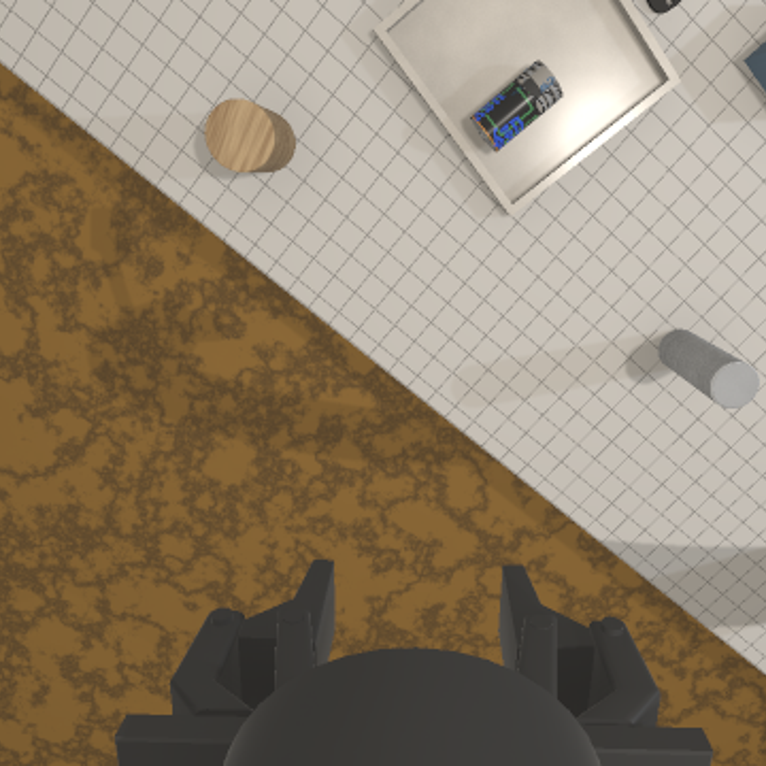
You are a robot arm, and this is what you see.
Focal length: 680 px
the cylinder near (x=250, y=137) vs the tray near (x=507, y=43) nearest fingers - The cylinder
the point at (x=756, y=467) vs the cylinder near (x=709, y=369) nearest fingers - The cylinder near (x=709, y=369)
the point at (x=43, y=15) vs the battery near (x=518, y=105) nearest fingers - The battery near (x=518, y=105)
